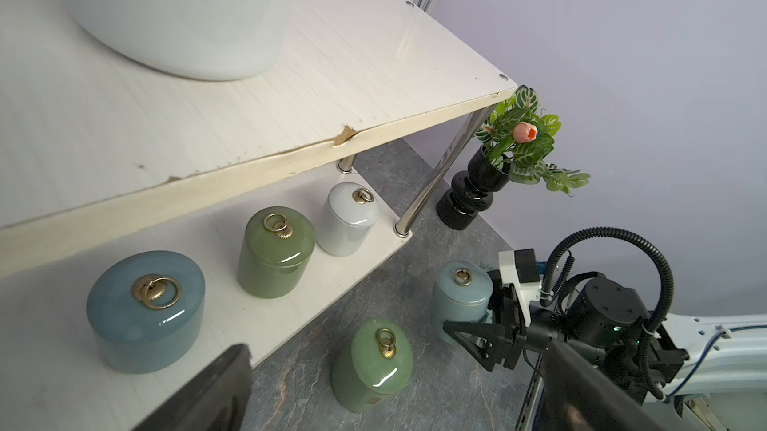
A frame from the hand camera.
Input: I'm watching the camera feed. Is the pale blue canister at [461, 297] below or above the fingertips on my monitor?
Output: Above.
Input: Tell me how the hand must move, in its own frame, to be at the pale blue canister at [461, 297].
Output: 92 mm right, 203 mm down, 227 mm forward.
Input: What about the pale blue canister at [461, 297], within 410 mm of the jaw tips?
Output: Yes.
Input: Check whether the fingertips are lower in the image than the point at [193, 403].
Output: No.
